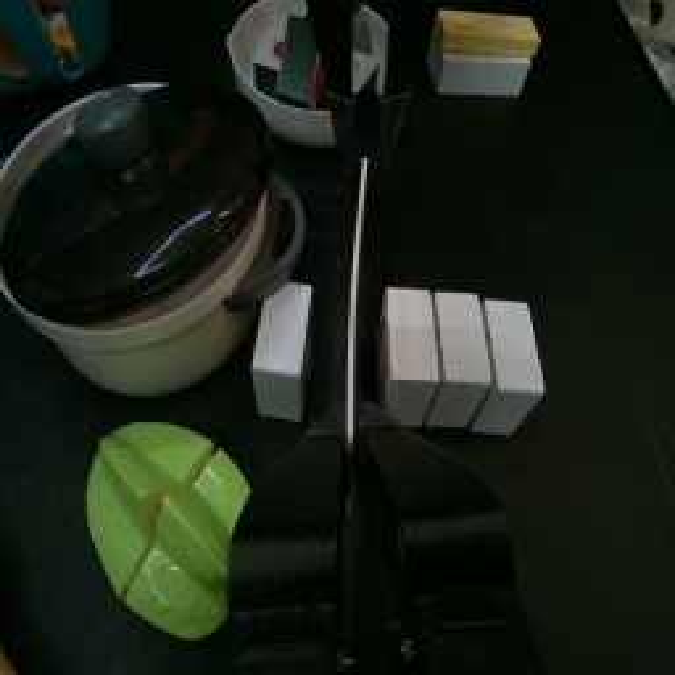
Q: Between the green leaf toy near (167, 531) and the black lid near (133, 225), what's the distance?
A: ~9.1 centimeters
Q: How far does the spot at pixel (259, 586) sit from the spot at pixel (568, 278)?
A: ~27.5 centimeters
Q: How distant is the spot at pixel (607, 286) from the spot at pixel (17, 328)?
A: ~37.2 centimeters
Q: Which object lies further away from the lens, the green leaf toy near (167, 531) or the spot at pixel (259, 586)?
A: the green leaf toy near (167, 531)
